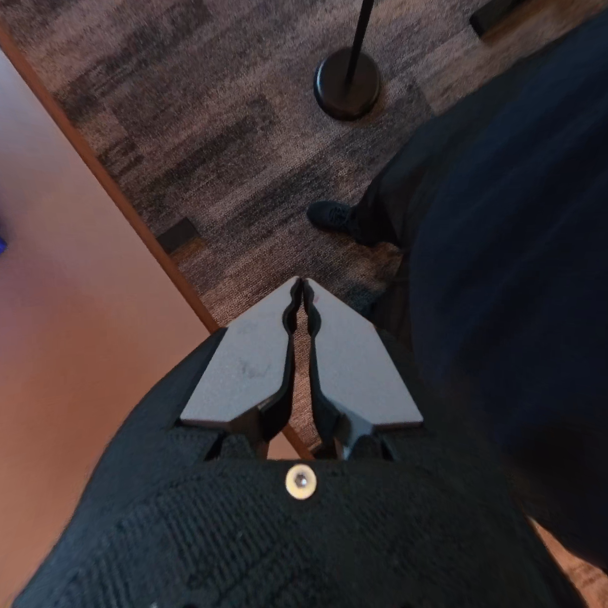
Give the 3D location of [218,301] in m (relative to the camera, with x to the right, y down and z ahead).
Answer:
(-0.338, -0.009, 1.004)

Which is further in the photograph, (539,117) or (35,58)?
(35,58)

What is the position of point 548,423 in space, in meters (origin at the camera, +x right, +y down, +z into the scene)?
(0.127, 0.062, 0.132)

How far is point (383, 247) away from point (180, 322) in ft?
2.96

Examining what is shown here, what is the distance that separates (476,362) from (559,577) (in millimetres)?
144

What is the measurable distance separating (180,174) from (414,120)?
917 mm

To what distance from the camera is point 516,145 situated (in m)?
0.16

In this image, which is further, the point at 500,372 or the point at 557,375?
the point at 500,372

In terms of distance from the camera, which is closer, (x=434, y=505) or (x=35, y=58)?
(x=434, y=505)

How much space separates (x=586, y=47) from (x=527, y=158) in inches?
2.85

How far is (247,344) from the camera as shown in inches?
3.44

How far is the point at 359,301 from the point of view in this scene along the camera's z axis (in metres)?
1.02

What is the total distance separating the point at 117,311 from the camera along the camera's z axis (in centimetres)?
24.8

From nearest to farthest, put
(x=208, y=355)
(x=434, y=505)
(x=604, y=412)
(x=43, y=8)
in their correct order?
(x=434, y=505) → (x=208, y=355) → (x=604, y=412) → (x=43, y=8)

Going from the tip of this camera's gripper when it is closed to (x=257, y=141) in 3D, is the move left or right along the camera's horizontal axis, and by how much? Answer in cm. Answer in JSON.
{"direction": "left", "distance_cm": 17.7}

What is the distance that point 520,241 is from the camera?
0.15m

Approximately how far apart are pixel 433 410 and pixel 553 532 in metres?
0.19

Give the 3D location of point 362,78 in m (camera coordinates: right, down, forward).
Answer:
(0.213, -0.824, 0.931)

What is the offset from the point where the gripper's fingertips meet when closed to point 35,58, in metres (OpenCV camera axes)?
(-0.971, -0.875, 0.771)

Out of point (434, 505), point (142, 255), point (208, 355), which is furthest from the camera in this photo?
point (142, 255)

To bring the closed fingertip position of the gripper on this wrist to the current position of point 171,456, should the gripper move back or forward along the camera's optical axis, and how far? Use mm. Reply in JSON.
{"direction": "back", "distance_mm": 95}

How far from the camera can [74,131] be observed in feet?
0.82

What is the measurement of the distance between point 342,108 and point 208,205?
0.61m

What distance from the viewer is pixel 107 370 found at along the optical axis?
0.25 m

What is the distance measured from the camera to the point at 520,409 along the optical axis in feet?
0.47

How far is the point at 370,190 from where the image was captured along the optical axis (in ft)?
1.84

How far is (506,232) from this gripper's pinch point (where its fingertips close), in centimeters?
12.6
